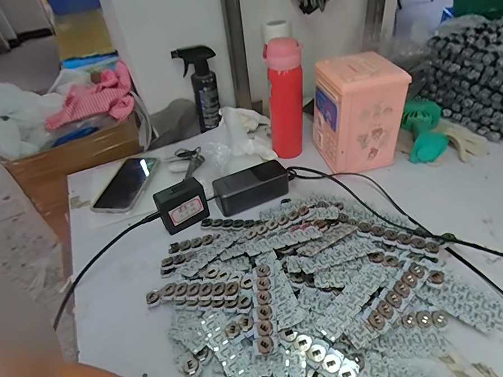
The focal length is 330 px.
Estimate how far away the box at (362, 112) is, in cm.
62.2
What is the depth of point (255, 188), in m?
0.58
